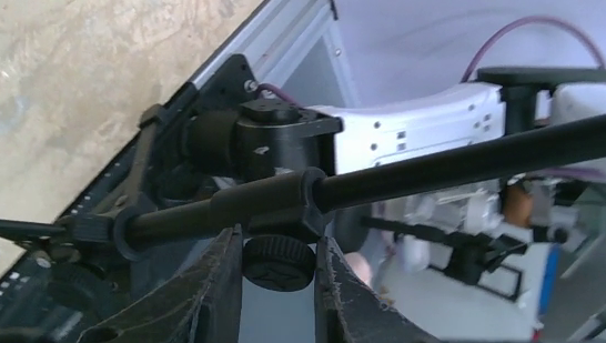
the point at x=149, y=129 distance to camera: 16 in.
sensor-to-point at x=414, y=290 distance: 100 in.
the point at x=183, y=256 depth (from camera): 18 in.
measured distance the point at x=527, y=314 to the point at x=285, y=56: 89 in.
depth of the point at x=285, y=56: 22 in.
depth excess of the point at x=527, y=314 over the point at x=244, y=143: 77 in.
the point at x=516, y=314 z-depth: 92 in.
